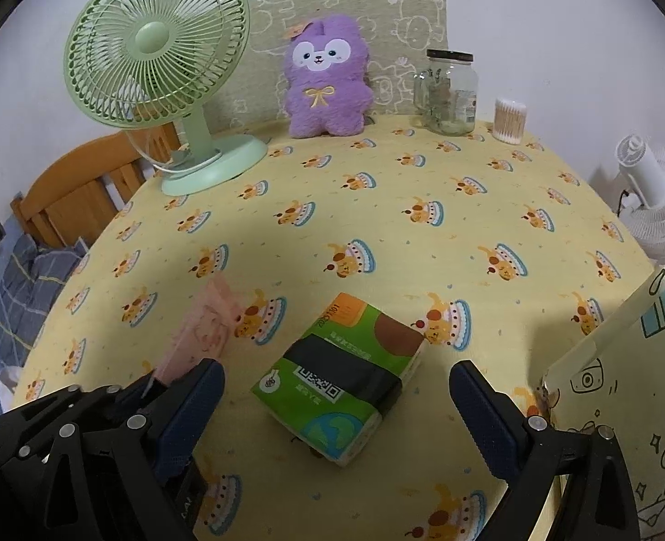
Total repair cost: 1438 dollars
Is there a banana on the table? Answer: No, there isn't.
For this image, is the green tissue pack at (339, 381) less than 3 in away from the camera? Format: JSON Answer: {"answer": false}
is point (219, 473) behind point (576, 224) depth-wise
Format: JSON Answer: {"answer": false}
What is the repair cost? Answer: 1438 dollars
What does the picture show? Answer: A gripper reaches over a table with a yellow patterned cloth, holding a green packet, a fan, a purple plush toy, a glass jar and a container of cotton swabs.
How far is the green tissue pack at (339, 381) away from point (291, 262) in inches? Format: JSON Answer: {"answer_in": 4.5}
How much distance separates the camera from point (322, 470) in inches? Format: JSON Answer: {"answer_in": 4.2}
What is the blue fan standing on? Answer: The fan on the table is light green, not blue, and it stands on a yellow patterned tablecloth.
